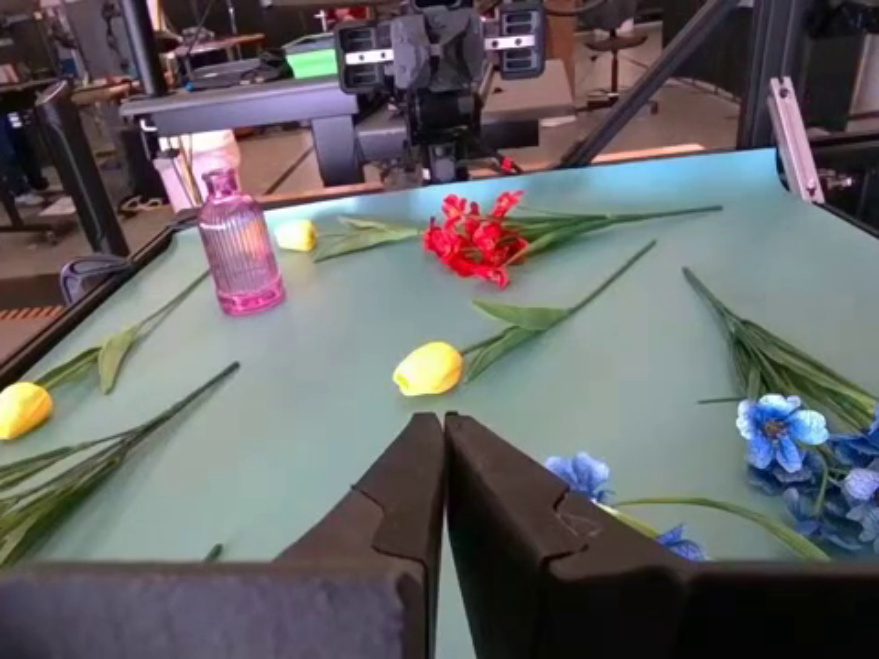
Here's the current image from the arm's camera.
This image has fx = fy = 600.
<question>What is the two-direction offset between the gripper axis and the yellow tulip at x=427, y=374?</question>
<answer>13mm to the right / 98mm down.</answer>
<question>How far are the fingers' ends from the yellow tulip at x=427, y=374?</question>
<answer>272mm.</answer>
